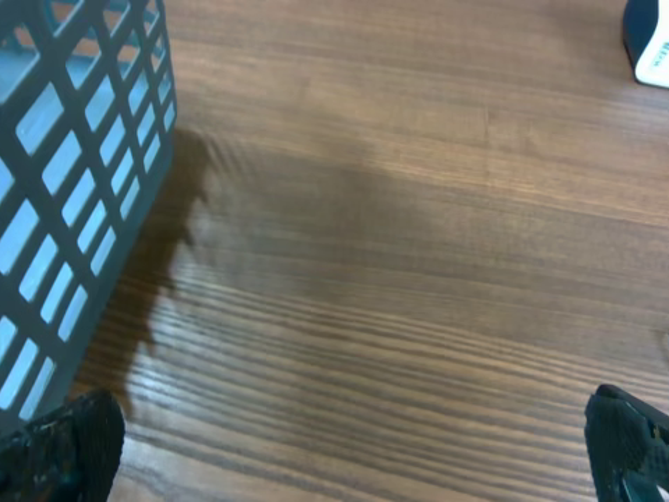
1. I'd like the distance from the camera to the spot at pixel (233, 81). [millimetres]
around 400 millimetres
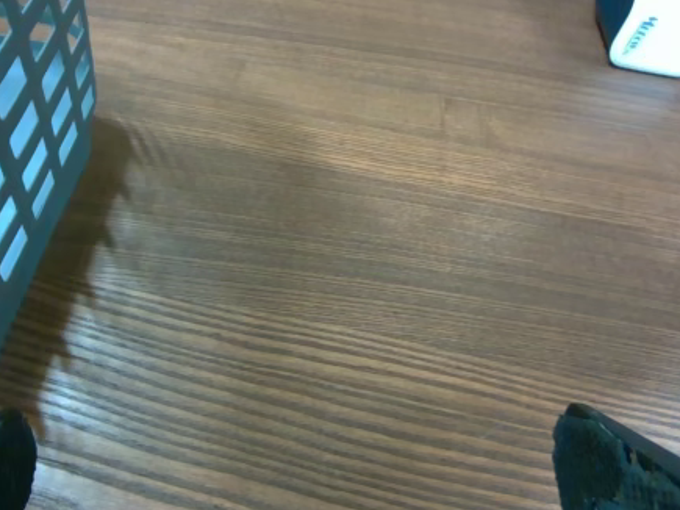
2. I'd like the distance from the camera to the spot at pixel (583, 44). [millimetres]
around 494 millimetres
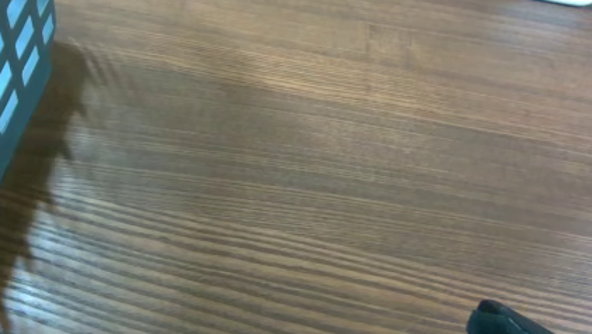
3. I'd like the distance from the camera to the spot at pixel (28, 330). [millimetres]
around 226 millimetres
